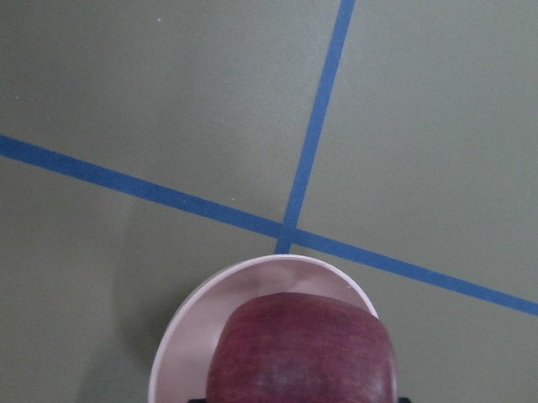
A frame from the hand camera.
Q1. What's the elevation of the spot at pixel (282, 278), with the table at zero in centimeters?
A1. 1.9 centimeters.

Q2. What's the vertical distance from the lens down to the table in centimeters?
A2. 22.8 centimeters.

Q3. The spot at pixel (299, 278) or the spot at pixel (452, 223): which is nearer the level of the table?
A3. The spot at pixel (452, 223).

